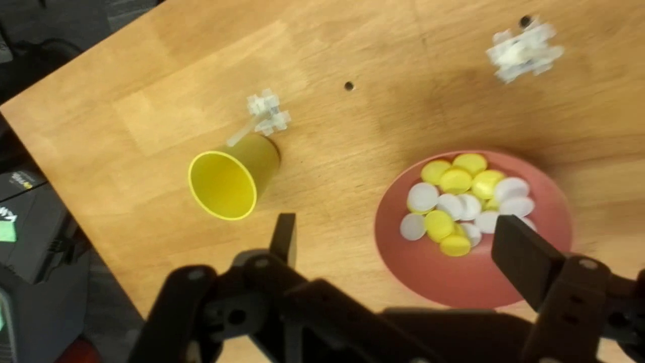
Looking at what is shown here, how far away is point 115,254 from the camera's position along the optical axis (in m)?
0.627

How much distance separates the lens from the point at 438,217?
393 mm

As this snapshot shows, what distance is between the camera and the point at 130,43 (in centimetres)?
43.2

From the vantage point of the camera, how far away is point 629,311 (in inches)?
4.38

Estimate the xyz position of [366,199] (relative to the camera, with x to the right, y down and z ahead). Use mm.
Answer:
(48, 19, 427)

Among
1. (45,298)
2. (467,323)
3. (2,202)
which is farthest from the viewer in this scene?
(45,298)

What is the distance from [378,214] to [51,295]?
1991 millimetres

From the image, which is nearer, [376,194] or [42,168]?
[376,194]

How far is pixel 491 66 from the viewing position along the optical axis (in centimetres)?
32.7

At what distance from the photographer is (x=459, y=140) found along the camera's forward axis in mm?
365

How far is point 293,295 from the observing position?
0.093 m

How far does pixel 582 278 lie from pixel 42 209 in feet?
5.440

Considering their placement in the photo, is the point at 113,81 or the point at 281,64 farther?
the point at 113,81

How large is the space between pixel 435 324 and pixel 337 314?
2.5 cm

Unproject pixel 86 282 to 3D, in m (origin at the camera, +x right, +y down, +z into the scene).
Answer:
(-1.329, 0.552, 2.074)

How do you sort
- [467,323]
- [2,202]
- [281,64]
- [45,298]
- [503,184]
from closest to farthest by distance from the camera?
[467,323] < [503,184] < [281,64] < [2,202] < [45,298]

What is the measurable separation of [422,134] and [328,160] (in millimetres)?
107

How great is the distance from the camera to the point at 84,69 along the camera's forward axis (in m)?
0.472

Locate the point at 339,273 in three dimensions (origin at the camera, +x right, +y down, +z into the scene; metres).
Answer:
(0.021, 0.119, 0.489)

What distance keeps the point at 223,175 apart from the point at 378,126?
18.0 cm

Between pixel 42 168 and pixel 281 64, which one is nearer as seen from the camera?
pixel 281 64

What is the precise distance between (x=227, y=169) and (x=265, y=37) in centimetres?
14.9

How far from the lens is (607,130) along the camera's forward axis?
1.053 ft
